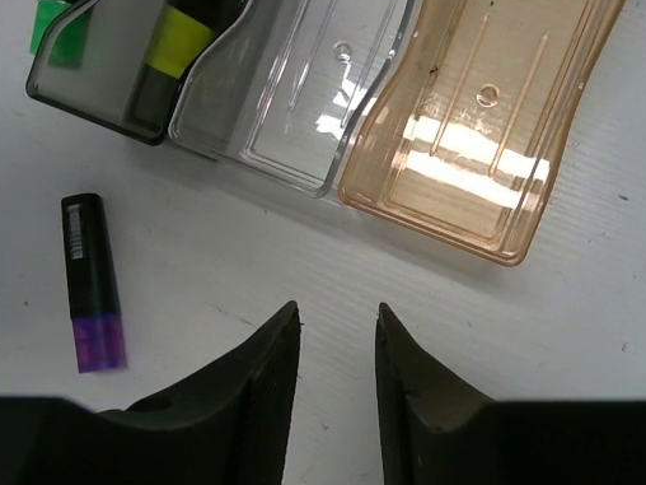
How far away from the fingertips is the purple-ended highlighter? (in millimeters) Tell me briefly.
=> 203 mm in a straight line.
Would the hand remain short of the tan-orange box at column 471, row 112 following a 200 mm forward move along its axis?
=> no
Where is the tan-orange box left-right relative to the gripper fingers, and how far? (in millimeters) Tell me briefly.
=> That's 64 mm to the right.
